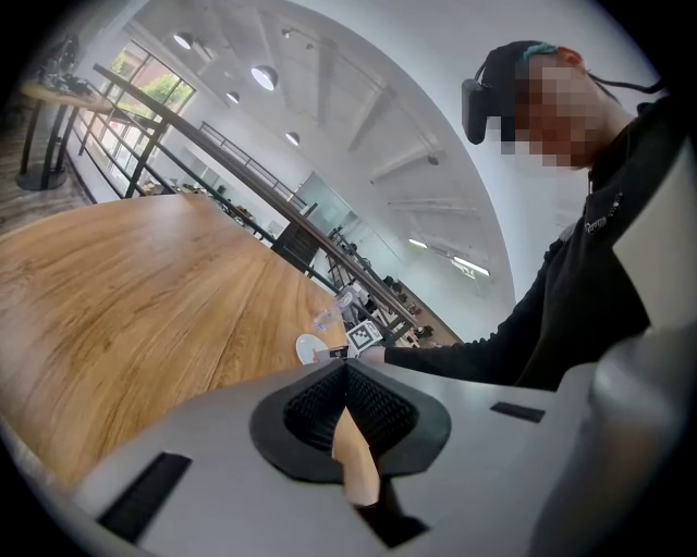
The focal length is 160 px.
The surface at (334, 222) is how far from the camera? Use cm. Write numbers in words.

Six hundred sixty-five centimetres

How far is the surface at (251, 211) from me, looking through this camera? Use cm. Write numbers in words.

Five hundred twenty-five centimetres

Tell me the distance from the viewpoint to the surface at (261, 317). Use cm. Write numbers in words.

Forty-three centimetres

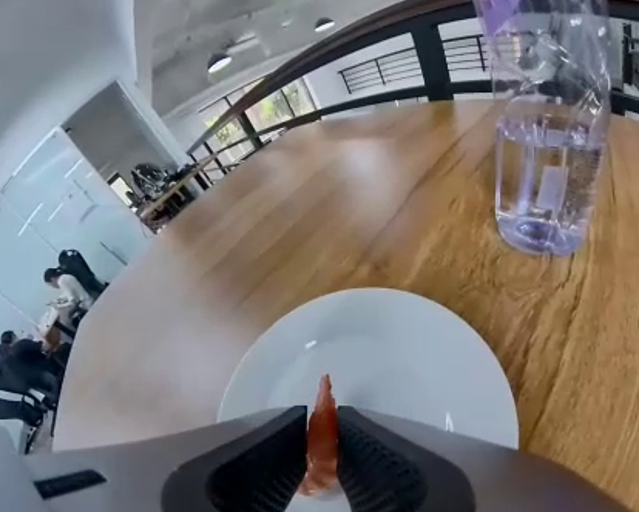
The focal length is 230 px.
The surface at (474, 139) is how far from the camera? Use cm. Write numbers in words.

Twenty-two centimetres

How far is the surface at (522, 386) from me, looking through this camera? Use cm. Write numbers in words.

Seven centimetres

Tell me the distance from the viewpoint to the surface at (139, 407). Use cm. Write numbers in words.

Fifteen centimetres

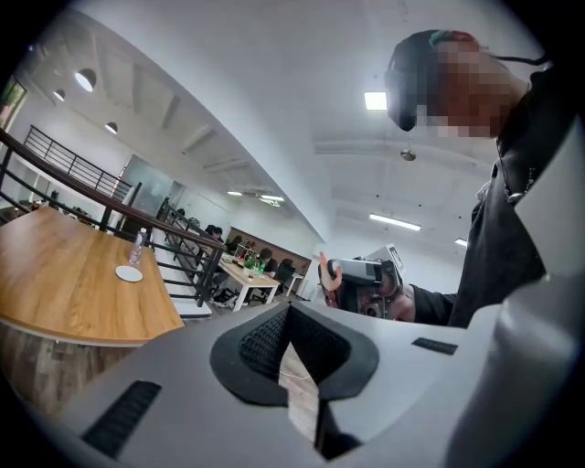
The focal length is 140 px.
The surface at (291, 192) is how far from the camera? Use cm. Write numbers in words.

Two hundred twenty centimetres

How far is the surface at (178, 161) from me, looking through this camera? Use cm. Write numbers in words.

Four hundred forty centimetres

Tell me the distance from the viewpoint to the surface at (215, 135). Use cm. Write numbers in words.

Three hundred twenty-four centimetres

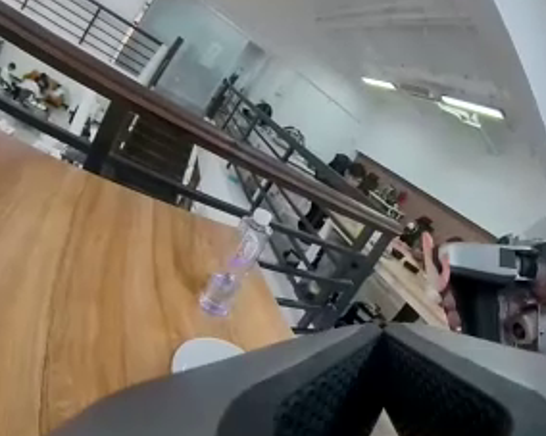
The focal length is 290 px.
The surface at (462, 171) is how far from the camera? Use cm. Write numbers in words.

Four hundred seven centimetres

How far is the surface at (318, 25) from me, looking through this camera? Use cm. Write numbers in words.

Five hundred forty centimetres

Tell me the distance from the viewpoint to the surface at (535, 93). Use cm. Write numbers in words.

One hundred six centimetres

